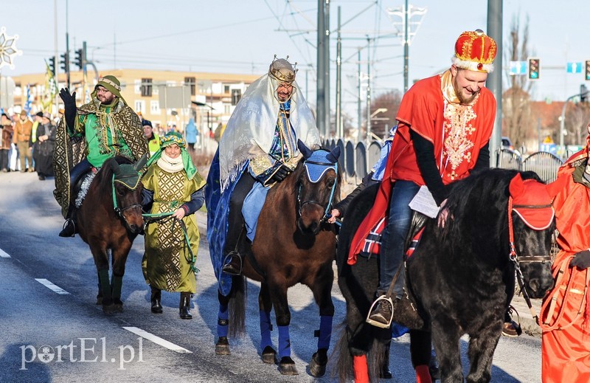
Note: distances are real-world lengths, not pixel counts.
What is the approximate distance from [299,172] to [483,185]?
2.68 metres

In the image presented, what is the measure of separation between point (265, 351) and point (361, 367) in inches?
62.6

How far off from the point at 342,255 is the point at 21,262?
828 centimetres

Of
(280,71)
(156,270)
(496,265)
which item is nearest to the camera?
(496,265)

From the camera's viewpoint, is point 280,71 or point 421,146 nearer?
point 421,146

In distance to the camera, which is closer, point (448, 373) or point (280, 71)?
point (448, 373)

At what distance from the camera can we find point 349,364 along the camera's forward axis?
22.4 feet

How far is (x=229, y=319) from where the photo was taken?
8.68 meters

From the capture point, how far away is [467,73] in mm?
5652

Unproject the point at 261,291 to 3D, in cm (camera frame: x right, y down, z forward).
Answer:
(-30, 89, 838)

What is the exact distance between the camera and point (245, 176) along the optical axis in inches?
335

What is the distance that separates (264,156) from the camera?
841 cm

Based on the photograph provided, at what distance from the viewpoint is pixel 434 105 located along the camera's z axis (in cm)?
582

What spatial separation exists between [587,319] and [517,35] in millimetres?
64220

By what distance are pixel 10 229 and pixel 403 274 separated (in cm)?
1395

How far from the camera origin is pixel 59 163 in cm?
1180

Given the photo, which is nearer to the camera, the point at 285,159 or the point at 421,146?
the point at 421,146

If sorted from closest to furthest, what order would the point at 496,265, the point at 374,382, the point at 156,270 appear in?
the point at 496,265 < the point at 374,382 < the point at 156,270

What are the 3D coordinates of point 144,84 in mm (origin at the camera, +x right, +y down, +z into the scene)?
(-10229, -7289, 64438)

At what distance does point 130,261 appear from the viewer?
47.8ft

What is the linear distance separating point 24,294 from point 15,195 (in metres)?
15.5

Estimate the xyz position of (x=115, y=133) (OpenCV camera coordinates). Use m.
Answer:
(-2.18, -0.71, 11.45)

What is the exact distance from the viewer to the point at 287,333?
25.8 ft
